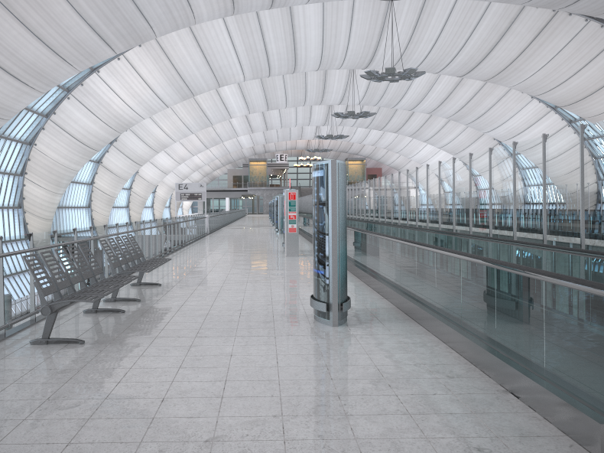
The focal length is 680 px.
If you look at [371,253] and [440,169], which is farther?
[440,169]

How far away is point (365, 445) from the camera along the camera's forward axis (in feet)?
12.8

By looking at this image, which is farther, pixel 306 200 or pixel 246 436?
pixel 306 200

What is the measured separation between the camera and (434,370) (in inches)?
223

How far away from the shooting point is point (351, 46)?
46802 mm

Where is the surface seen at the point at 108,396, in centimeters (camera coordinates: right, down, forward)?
(-139, 123, 488)

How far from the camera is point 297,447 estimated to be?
388cm

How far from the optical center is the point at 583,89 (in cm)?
4868

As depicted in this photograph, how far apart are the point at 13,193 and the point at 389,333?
1689 inches

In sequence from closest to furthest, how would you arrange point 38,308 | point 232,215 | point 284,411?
point 284,411 → point 38,308 → point 232,215

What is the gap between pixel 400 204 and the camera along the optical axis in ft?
55.6

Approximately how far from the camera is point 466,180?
1142 cm

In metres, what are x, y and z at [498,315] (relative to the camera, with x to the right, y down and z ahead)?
(1.58, 0.71, 5.53)

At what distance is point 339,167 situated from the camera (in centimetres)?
773

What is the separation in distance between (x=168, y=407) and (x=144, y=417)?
25 centimetres

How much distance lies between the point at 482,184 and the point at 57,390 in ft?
24.6

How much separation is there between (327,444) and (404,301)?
4.88m

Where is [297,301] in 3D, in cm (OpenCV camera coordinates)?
(-6, 107, 979)

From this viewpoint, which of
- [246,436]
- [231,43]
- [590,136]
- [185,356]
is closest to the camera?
[246,436]

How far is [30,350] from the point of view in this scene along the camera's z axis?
6.48 metres

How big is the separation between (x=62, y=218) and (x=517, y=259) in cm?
5282

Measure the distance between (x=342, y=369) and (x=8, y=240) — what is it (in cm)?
412

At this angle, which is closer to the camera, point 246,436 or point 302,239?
point 246,436
